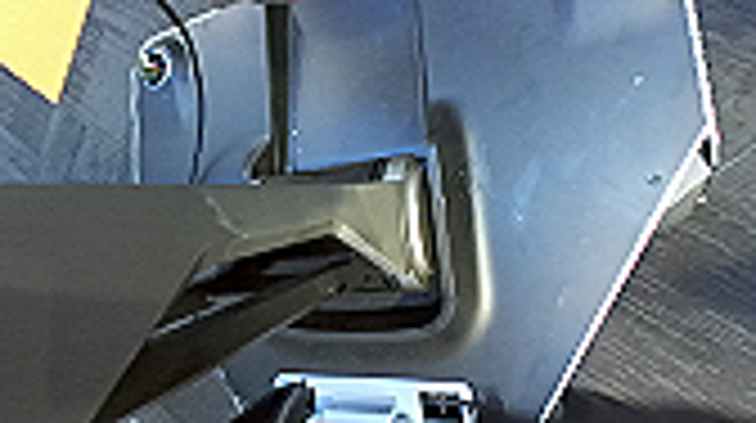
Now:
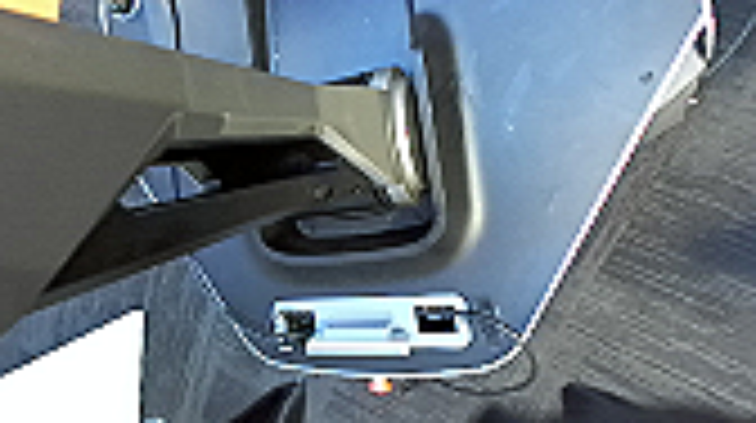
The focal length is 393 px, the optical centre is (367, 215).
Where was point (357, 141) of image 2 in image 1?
[372, 237]
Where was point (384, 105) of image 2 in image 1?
[398, 198]
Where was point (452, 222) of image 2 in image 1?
[461, 309]
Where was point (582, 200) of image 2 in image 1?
[591, 297]
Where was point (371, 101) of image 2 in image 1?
[385, 195]
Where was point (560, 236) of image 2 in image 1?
[569, 332]
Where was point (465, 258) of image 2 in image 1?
[474, 346]
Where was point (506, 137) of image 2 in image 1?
[515, 227]
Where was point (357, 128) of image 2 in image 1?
[372, 224]
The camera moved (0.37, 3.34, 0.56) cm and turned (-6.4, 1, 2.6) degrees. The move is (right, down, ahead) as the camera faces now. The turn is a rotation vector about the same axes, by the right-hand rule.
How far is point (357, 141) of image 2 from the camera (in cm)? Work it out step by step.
Same point in image 1: (372, 237)
Lens distortion: small
Without the rotation = (372, 237) rotated by (6.4, -1, -2.6) degrees = (365, 193)
Parallax in y = 193 - 141 = 52 px
Pixels from centre = 193 - 215 = -22 px
Depth = (focal length * move down - pixels from centre * move ahead) / parallax = (393 * 3.34 - (-22) * 0.56) / 52 = (1312.62 - (-12.32)) / 52 = 1324.94 / 52 = 25.5 cm
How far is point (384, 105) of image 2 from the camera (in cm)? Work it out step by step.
Same point in image 1: (398, 198)
Lens distortion: small
Without the rotation = (398, 198) rotated by (6.4, -1, -2.6) degrees = (390, 152)
Parallax in y = 152 - 105 = 47 px
Pixels from centre = 152 - 215 = -63 px
Depth = (focal length * move down - pixels from centre * move ahead) / parallax = (393 * 3.34 - (-63) * 0.56) / 47 = (1312.62 - (-35.28)) / 47 = 1347.9 / 47 = 28.7 cm
